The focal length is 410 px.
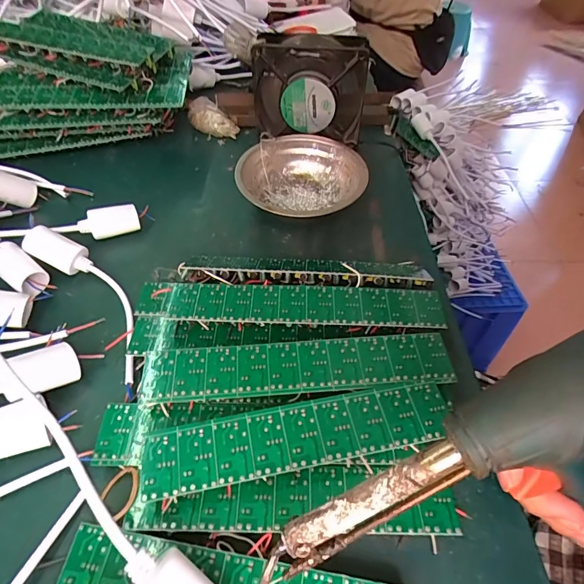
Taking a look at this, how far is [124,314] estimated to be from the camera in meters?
0.336

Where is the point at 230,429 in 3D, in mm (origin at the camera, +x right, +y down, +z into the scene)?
(-36, 81, 243)

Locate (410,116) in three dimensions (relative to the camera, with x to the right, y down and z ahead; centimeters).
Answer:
(23.1, -34.2, 80.1)

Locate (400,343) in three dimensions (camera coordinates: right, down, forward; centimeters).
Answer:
(7.6, 3.6, 28.7)

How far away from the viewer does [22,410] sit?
0.876ft

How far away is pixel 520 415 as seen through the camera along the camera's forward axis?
0.547 ft

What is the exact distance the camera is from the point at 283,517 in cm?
22.8

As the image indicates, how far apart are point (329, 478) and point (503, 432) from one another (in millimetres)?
112

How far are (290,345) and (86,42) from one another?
423 millimetres

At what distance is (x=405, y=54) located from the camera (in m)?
1.149

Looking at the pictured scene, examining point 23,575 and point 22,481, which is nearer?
point 23,575

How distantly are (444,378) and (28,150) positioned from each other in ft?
1.677

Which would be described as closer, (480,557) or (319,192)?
(480,557)

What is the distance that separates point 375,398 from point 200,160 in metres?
0.362

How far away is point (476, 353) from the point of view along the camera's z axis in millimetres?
1053

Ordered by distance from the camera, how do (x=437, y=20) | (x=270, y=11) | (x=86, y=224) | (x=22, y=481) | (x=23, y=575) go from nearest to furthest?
(x=23, y=575), (x=22, y=481), (x=86, y=224), (x=270, y=11), (x=437, y=20)

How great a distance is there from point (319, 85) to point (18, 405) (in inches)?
15.55

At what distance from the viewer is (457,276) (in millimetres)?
938

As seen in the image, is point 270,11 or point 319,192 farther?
point 270,11

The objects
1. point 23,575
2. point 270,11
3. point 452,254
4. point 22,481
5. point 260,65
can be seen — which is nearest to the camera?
point 23,575

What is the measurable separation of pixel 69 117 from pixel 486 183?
35.43 inches

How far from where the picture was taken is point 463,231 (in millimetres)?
917

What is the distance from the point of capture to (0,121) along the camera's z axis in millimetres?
455
